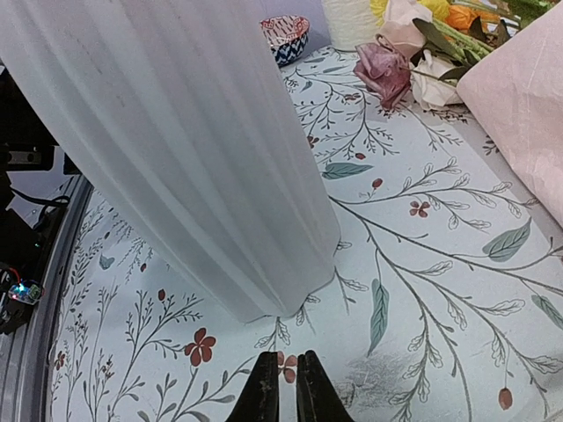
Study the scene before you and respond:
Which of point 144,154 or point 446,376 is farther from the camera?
point 446,376

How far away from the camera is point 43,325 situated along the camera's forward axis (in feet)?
0.62

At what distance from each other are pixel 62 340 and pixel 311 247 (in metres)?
0.20

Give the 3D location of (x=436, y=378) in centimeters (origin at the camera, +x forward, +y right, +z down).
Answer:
(8.9, 5.7, 6.3)

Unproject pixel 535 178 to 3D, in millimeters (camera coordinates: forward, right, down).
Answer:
(108, 122, -14)

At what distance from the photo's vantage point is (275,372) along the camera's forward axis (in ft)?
0.27

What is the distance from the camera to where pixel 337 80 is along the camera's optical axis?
0.30 meters

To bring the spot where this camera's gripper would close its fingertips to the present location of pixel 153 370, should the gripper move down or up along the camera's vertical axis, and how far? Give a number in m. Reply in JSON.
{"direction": "down", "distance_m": 0.033}

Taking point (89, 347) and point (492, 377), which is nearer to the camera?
point (492, 377)

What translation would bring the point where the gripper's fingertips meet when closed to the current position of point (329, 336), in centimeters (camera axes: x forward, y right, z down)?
(2.5, 1.8, 0.2)

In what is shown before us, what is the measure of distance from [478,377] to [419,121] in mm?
175

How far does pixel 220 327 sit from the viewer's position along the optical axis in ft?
0.46

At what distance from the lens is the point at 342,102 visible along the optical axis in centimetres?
25.9

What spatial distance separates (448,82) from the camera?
0.17 metres

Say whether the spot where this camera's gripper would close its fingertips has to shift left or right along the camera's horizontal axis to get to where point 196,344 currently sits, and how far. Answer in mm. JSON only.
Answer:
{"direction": "left", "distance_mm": 45}

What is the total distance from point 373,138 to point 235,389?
18.0 centimetres

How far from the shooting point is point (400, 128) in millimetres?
201

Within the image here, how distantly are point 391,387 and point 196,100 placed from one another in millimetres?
115

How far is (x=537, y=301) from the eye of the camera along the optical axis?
3.49 inches

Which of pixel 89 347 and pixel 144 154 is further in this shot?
pixel 89 347

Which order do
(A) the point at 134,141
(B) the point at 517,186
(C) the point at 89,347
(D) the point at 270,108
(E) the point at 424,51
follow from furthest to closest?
(E) the point at 424,51 → (C) the point at 89,347 → (B) the point at 517,186 → (D) the point at 270,108 → (A) the point at 134,141

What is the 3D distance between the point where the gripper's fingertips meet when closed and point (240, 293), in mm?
33

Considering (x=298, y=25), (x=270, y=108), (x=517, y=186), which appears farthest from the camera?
(x=298, y=25)

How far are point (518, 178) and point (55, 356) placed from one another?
32.9cm

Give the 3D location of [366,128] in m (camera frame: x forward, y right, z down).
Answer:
(0.216, 0.063, -0.061)

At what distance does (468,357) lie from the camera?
89mm

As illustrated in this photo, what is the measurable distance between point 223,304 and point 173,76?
88mm
